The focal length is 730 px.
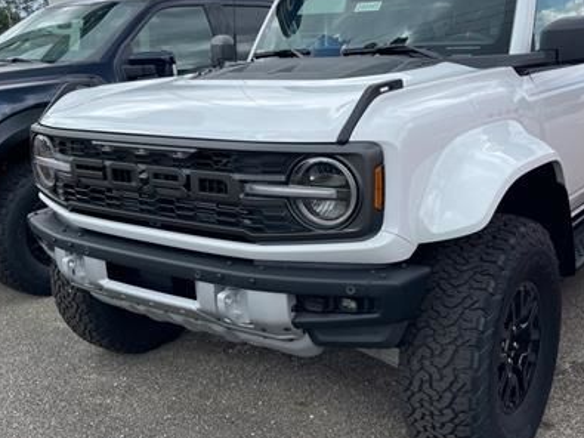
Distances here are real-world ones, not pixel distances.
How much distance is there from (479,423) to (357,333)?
52 cm

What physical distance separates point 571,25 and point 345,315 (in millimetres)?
1502

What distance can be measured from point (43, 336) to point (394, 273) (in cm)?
246

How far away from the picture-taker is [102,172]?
2.68m

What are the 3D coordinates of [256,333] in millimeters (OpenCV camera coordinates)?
(-117, 378, 2427)

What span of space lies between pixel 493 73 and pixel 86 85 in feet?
8.34

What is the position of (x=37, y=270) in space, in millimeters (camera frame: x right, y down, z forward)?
(-1535, 307, 4414)

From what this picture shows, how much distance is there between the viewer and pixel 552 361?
2.86 meters

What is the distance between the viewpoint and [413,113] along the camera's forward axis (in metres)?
2.26

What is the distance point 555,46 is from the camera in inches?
113

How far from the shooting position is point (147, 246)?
263 cm

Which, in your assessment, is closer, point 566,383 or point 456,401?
point 456,401

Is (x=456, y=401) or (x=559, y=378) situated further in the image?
(x=559, y=378)

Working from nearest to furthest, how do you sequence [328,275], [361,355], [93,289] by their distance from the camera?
[328,275] < [93,289] < [361,355]

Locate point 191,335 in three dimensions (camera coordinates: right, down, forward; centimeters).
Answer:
(-54, 62, 393)

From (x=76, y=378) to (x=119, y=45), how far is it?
7.70 feet

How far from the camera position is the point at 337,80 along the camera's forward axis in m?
2.56

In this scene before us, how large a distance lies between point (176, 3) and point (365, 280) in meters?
3.71

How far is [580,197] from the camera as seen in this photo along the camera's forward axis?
3566 millimetres

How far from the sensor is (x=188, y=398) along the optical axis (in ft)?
10.7

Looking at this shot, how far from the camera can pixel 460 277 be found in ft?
7.81

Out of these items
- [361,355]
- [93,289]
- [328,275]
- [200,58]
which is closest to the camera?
[328,275]

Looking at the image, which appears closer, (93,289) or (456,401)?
(456,401)
